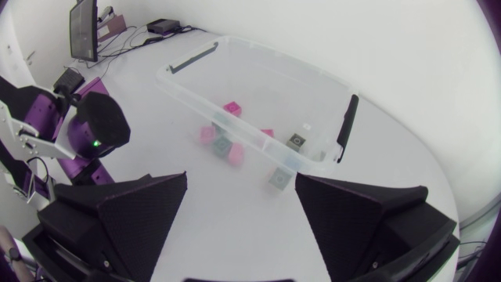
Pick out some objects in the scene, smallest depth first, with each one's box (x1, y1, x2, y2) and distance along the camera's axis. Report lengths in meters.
- pink toy block: [228, 143, 243, 166], 0.328 m
- pink toy block: [200, 126, 216, 144], 0.382 m
- pink toy block: [223, 101, 242, 117], 0.413 m
- clear plastic storage box: [157, 36, 357, 175], 0.445 m

